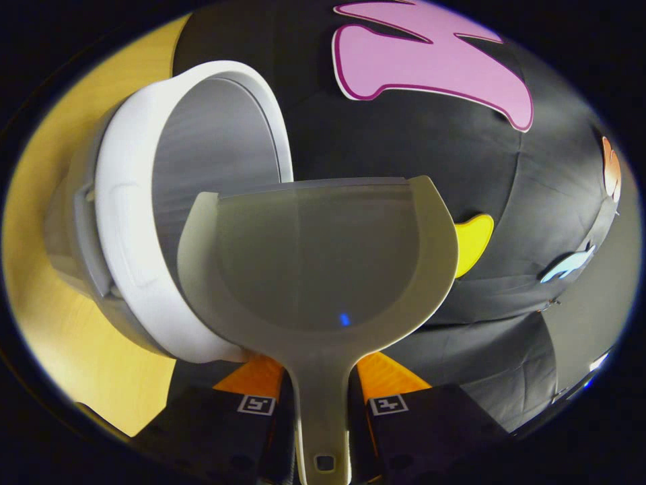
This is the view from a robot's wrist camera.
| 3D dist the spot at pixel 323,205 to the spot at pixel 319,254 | 1.9 inches |
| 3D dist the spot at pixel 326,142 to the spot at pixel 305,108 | 2.7 inches |
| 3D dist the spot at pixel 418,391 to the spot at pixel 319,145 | 12.9 inches |
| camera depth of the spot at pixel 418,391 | 2.5 inches |
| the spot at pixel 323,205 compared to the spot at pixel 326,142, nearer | The spot at pixel 323,205 |
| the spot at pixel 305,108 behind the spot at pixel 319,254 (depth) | 3.6 inches |
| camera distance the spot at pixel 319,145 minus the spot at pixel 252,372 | 7.8 inches |
